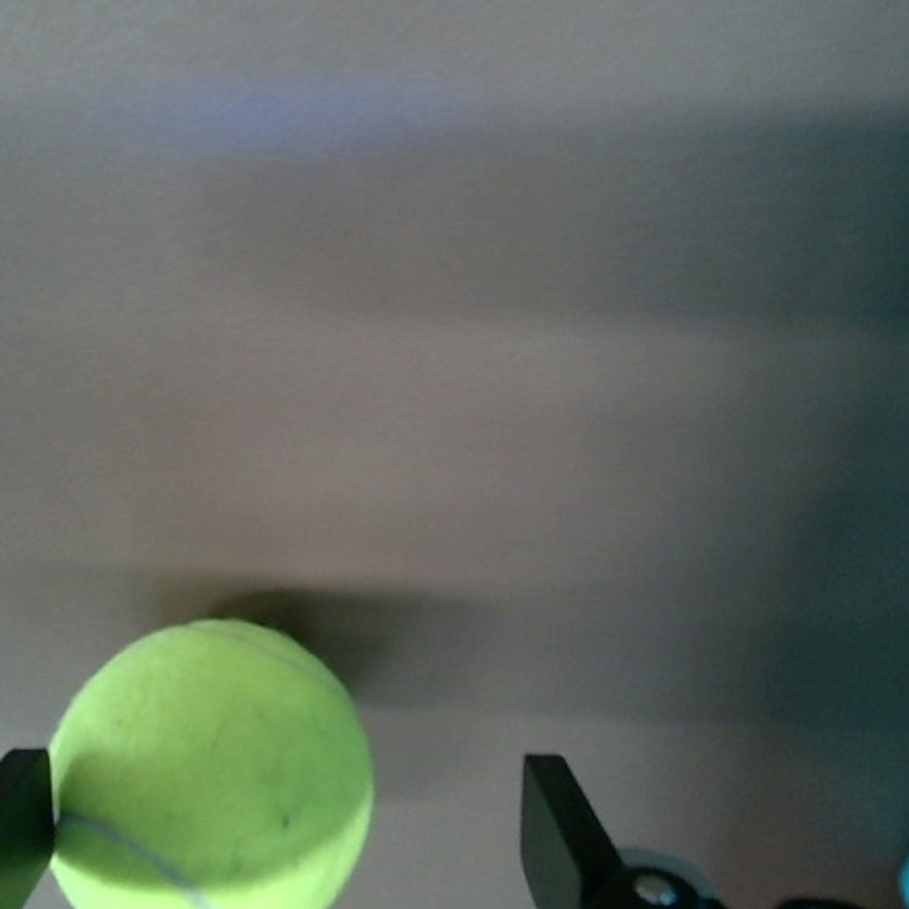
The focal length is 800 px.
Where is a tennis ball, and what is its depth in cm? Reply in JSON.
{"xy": [210, 754], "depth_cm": 13.8}
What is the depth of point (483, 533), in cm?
16.4
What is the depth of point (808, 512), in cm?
15.7
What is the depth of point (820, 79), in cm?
12.1
